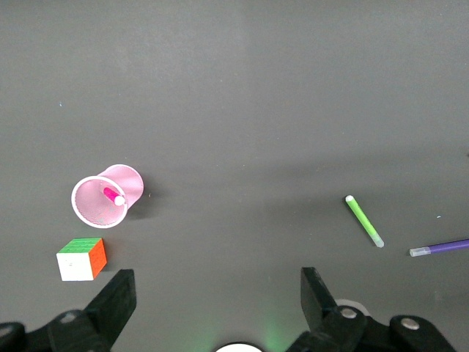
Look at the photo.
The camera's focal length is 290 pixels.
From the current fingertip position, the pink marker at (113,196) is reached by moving 19.4 cm to the left, 0.8 cm up and 30.4 cm forward.
